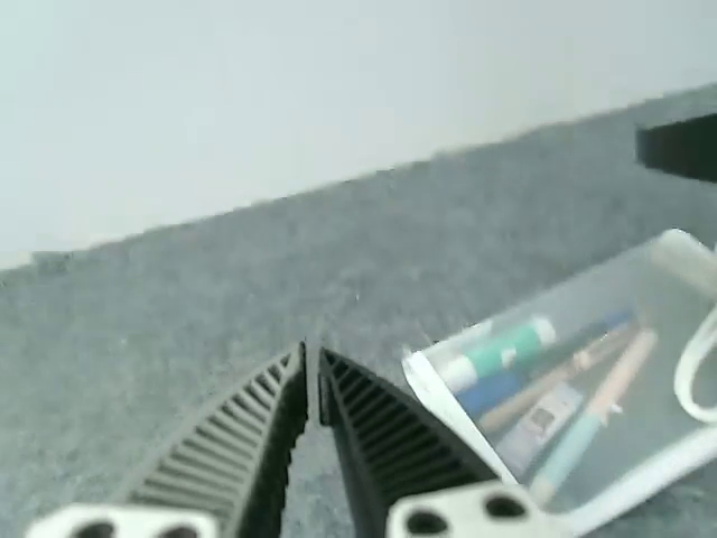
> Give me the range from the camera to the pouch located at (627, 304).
Approximately 35.5 centimetres.
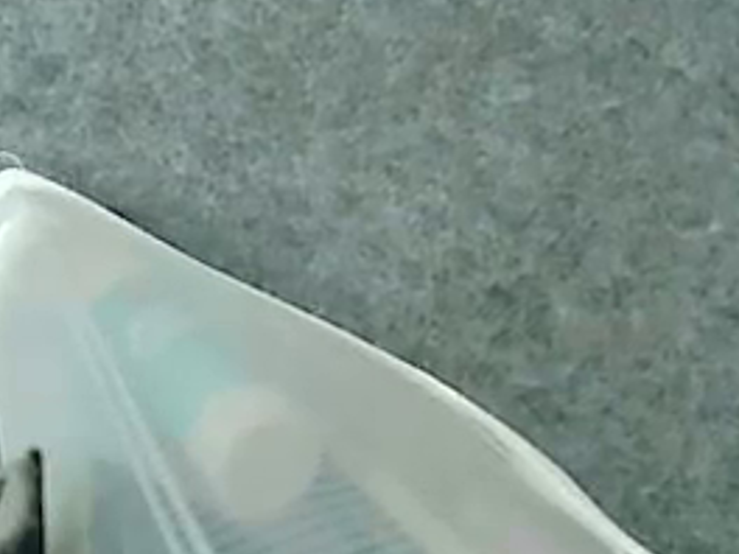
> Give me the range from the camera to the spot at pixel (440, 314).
Approximately 32.6 centimetres.
